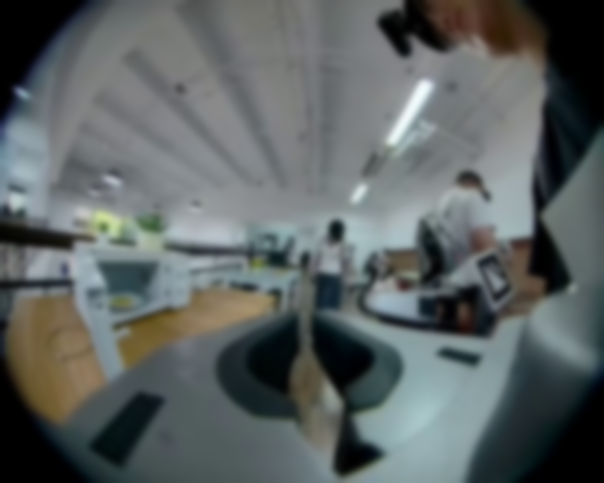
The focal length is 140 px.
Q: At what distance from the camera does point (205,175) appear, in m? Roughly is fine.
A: about 4.1 m
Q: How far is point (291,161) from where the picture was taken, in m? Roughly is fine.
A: about 3.7 m
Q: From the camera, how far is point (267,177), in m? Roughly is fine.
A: about 4.6 m
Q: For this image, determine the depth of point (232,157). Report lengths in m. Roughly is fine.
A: about 3.5 m
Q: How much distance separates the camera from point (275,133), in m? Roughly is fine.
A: about 2.7 m
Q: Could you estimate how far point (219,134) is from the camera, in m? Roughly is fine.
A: about 2.6 m
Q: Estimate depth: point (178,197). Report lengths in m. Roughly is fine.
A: about 4.9 m
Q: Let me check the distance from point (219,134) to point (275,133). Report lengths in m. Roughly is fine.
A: about 1.4 m
